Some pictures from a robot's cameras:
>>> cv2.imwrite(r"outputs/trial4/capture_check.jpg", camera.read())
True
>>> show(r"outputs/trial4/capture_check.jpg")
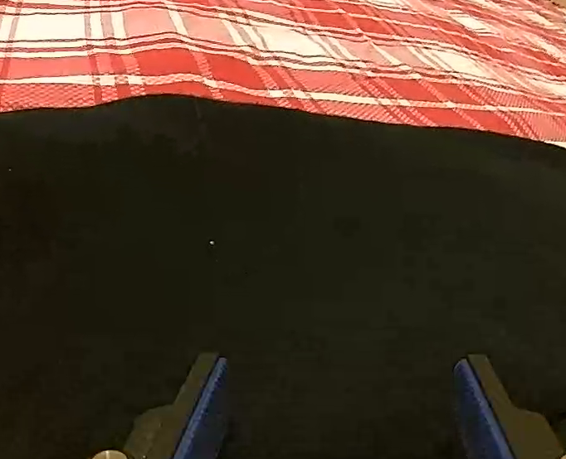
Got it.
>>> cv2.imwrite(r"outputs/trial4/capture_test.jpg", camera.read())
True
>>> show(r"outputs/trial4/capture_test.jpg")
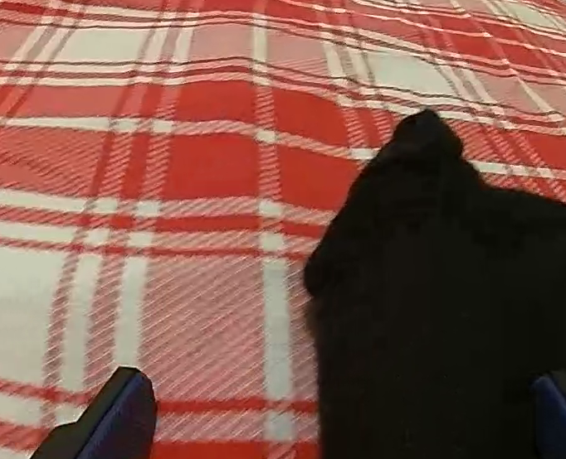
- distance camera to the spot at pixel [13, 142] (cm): 17.2
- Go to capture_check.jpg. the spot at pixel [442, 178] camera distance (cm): 21.5
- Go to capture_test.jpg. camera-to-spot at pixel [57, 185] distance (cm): 16.0
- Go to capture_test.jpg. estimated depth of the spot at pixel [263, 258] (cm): 14.9
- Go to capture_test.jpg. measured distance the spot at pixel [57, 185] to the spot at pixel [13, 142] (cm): 3.4
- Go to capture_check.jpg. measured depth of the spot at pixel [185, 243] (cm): 15.0
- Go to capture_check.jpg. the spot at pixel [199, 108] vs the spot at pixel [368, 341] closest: spot at pixel [368, 341]
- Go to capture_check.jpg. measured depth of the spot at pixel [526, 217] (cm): 21.7
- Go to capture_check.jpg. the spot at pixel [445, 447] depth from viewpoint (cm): 13.7
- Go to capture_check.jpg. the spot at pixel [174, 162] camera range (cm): 16.6
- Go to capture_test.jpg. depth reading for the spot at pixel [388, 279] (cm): 12.6
